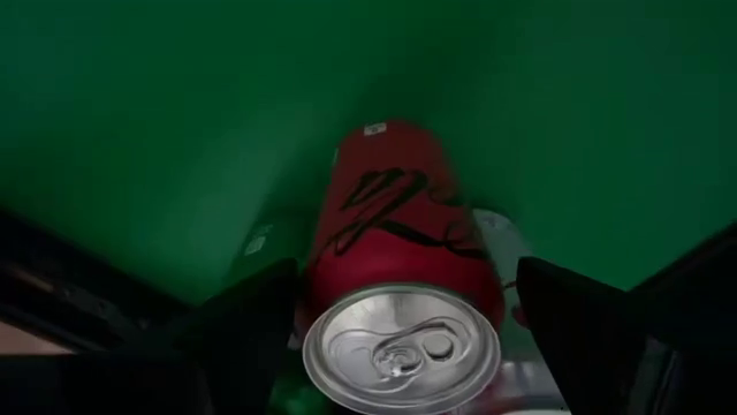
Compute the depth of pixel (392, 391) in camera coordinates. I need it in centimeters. Its depth is about 10.4 centimeters.
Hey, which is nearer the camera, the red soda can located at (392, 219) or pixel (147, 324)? The red soda can located at (392, 219) is nearer the lens.
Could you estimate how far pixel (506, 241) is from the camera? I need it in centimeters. Somewhere near 19.2 centimeters.
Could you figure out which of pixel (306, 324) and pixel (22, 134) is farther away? Pixel (22, 134), I'd say.
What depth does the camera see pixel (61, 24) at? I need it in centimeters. The camera is 17.0 centimeters from pixel (61, 24).
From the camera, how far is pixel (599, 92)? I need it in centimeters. 18.1 centimeters, roughly.
